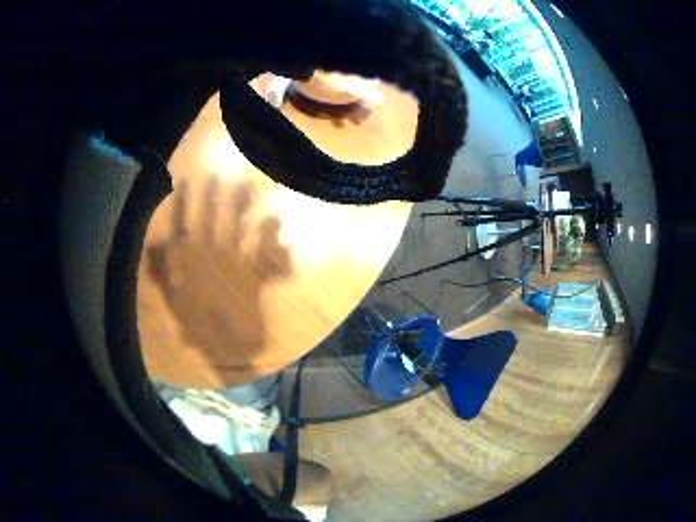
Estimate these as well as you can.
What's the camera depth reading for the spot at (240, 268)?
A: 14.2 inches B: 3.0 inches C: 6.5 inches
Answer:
C: 6.5 inches
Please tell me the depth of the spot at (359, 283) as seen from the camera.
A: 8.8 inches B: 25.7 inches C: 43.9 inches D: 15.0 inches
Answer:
A: 8.8 inches
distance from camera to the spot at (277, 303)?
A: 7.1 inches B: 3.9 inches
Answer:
A: 7.1 inches
